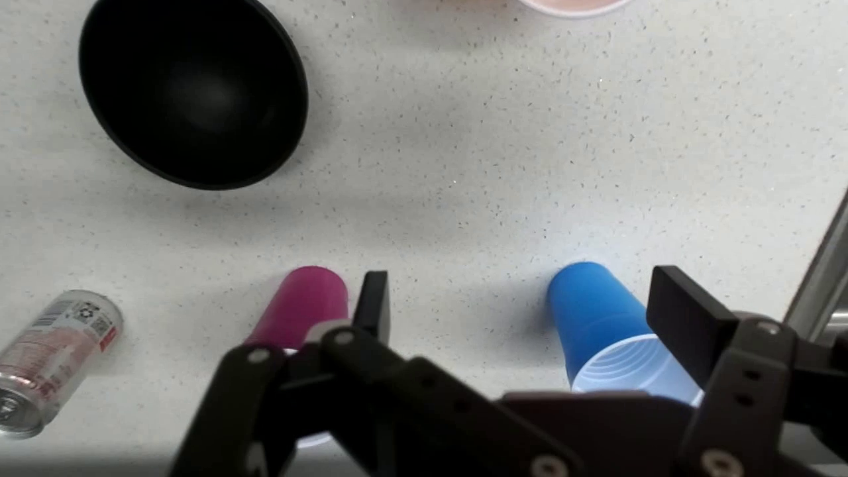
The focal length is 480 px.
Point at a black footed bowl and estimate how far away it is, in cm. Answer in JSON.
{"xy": [199, 92], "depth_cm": 32.0}
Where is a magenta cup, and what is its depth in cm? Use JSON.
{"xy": [308, 298], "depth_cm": 35.7}
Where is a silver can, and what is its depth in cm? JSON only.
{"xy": [56, 350], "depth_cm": 35.3}
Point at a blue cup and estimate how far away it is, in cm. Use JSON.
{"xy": [589, 311], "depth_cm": 35.0}
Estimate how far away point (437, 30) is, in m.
0.319
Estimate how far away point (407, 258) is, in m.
0.405
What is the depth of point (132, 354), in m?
0.443
